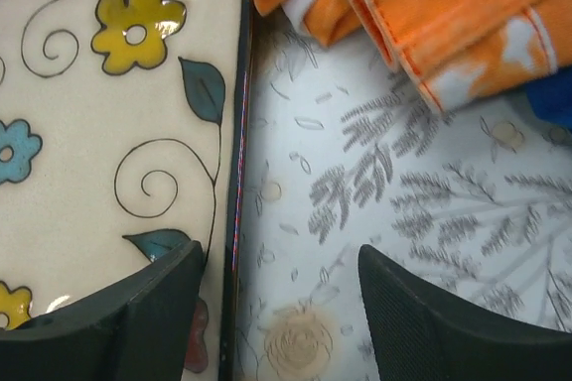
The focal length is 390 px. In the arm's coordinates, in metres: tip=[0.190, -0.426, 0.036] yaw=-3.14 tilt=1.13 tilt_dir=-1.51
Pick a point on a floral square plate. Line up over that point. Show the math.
Floral square plate: at (108, 70)
Where the gripper would land: (282, 257)
Error right in the picture ≈ -0.082 m
Error up in the picture ≈ 0.087 m
Picture right, in the arm's axes = (cos(yaw), sin(yaw)) = (cos(-3.14), sin(-3.14)) = (-1.000, -0.002)
Picture up, in the arm's axes = (-sin(yaw), cos(yaw)) = (0.002, -1.000)
Move = error right * picture right + error up * picture up = -0.082 * (-1.000, -0.002) + 0.087 * (0.002, -1.000) = (0.082, -0.087) m
New position = tip + move = (0.190, -0.426) + (0.082, -0.087) = (0.272, -0.513) m
Distance to move = sqrt(0.082^2 + (-0.087)^2) = 0.120 m
Lined up before moving (within 0.02 m)? 0.120 >= 0.02, so no
